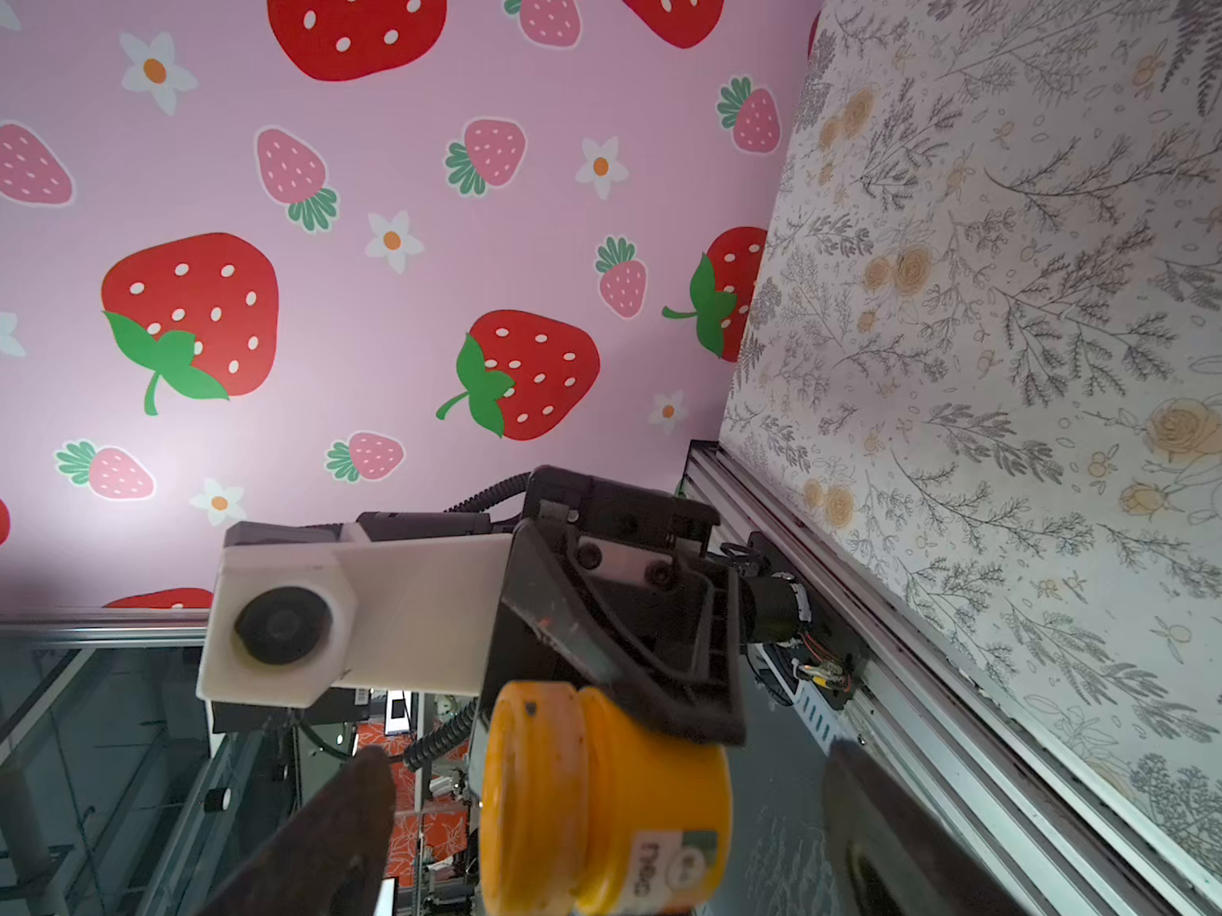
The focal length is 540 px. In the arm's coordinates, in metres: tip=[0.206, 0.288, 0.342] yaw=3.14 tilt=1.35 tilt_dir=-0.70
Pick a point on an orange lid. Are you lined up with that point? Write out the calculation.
Orange lid: pixel (535, 800)
Going straight down, the gripper lands at: (606, 779)
Error right in the picture ~ 0.005 m, ignoring height (the point only appears left of the landing spot because of the viewpoint)
Error up in the picture ~ 0.000 m
Picture right, in the arm's axes = (cos(yaw), sin(yaw)) = (cos(3.14), sin(3.14)) = (-1.000, 0.002)
Picture up, in the arm's axes = (-sin(yaw), cos(yaw)) = (-0.002, -1.000)
Move = error right * picture right + error up * picture up = 0.005 * (-1.000, 0.002) + 0.000 * (-0.002, -1.000) = (-0.005, 0.000) m
Goal = tip + move = (0.206, 0.288) + (-0.005, 0.000) = (0.201, 0.288) m
Distance to move = sqrt((-0.005)**2 + 0.000**2) = 0.005 m
Lined up (within 0.02 m)? 0.005 < 0.02, so yes
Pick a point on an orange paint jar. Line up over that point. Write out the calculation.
Orange paint jar: pixel (662, 804)
Going straight down, the gripper lands at: (606, 779)
Error right in the picture ~ 0.007 m
Error up in the picture ~ -0.002 m
Picture right, in the arm's axes = (cos(yaw), sin(yaw)) = (cos(3.14), sin(3.14)) = (-1.000, 0.002)
Picture up, in the arm's axes = (-sin(yaw), cos(yaw)) = (-0.002, -1.000)
Move = error right * picture right + error up * picture up = 0.007 * (-1.000, 0.002) + (-0.002) * (-0.002, -1.000) = (-0.007, 0.002) m
Goal = tip + move = (0.206, 0.288) + (-0.007, 0.002) = (0.199, 0.290) m
Distance to move = sqrt((-0.007)**2 + 0.002**2) = 0.007 m
Lined up before the move (within 0.02 m)? 0.007 < 0.02, so yes
